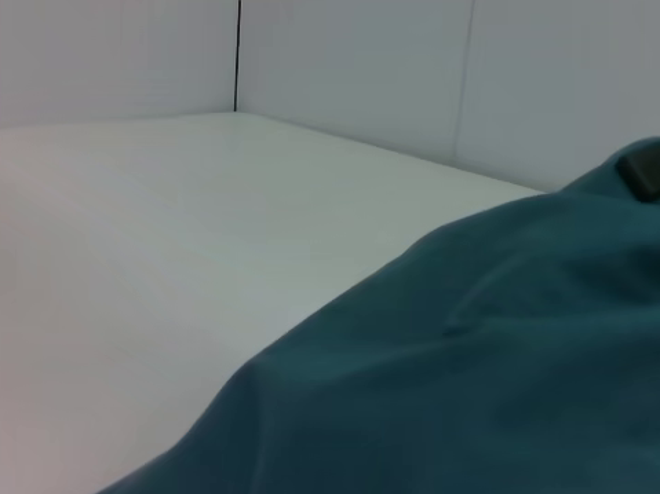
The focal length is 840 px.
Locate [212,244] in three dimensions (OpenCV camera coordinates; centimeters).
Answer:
(-9.3, -0.2, 66.6)

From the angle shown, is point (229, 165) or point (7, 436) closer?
point (7, 436)

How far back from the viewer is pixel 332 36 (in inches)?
44.65

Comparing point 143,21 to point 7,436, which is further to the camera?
point 143,21

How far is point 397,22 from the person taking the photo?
3.493 feet

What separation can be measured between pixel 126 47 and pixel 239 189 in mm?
368

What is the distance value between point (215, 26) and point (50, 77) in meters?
0.271

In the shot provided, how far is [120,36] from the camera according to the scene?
1084 mm

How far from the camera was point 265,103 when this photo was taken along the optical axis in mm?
1238

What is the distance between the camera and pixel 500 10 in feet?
3.182

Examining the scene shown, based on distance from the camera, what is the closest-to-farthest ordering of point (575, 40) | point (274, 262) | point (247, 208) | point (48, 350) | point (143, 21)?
point (48, 350) → point (274, 262) → point (247, 208) → point (575, 40) → point (143, 21)

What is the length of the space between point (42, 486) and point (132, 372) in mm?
107

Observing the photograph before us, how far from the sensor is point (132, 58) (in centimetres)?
110.8

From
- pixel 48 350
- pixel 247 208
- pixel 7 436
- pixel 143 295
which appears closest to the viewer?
pixel 7 436

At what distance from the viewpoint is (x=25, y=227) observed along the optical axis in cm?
66.4

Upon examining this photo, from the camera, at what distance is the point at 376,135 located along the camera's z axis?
112.1 cm

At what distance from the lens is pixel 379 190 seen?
888 millimetres

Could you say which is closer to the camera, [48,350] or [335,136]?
[48,350]

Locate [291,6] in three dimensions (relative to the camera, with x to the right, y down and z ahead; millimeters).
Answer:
(-54, -337, 1168)

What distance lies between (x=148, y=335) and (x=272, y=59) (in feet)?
2.574

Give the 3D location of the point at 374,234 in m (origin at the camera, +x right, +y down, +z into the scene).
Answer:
(0.039, -0.011, 0.732)

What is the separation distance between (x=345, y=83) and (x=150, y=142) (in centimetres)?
28.7

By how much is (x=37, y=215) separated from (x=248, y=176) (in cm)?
25.3
